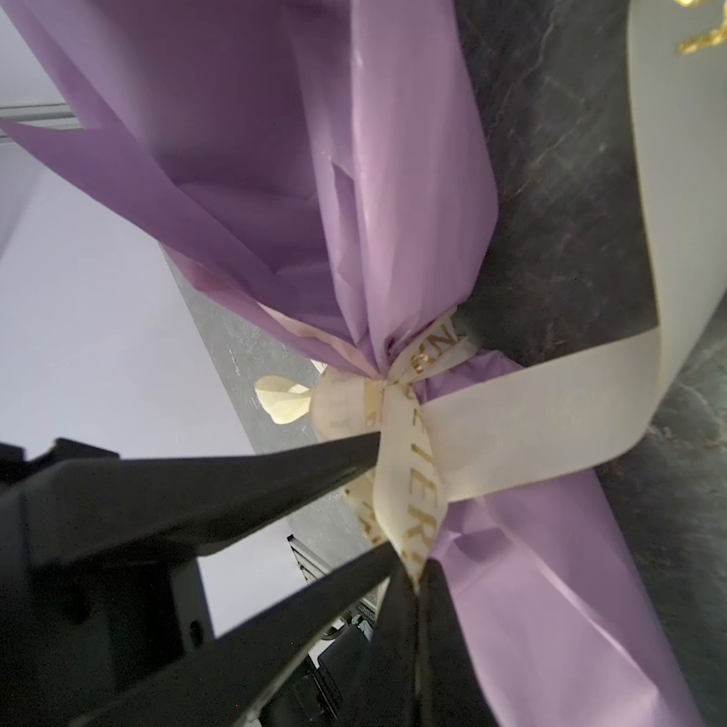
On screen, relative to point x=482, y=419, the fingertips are lower.
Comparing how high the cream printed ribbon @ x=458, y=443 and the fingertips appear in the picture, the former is higher.
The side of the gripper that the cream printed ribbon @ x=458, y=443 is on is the right.
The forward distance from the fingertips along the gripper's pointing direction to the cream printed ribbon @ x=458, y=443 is 23 millimetres.
